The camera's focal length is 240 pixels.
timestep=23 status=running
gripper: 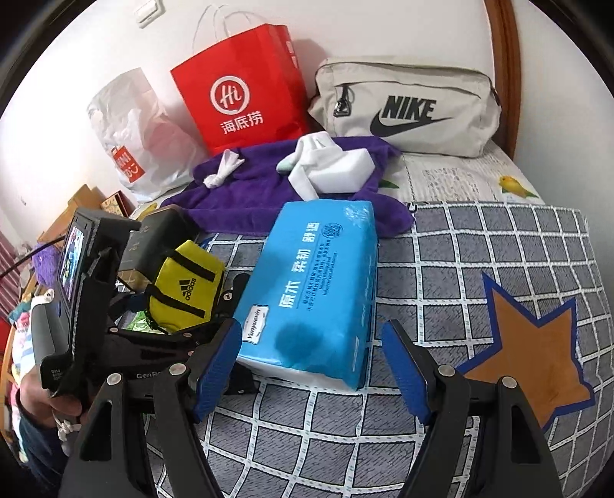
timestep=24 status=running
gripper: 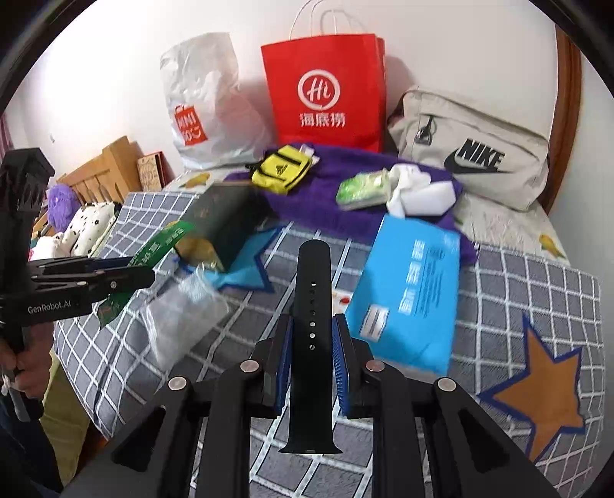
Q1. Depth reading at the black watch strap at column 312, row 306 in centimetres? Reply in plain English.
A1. About 12.6 cm from the camera.

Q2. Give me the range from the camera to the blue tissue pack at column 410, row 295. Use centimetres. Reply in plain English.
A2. 16.9 cm from the camera.

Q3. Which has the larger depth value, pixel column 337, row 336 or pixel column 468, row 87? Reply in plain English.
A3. I'd go with pixel column 468, row 87.

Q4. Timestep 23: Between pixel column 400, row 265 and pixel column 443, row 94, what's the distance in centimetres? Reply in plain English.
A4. Estimated: 31.3 cm.

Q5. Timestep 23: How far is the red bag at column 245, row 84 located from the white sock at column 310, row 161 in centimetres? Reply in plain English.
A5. Close to 24.8 cm.

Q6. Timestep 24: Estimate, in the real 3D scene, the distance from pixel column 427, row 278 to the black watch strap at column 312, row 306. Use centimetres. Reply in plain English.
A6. Approximately 10.9 cm.

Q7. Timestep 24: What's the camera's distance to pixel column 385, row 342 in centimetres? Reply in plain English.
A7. About 14.9 cm from the camera.

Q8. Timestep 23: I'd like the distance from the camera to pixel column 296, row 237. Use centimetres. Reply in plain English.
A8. Close to 19.2 cm.

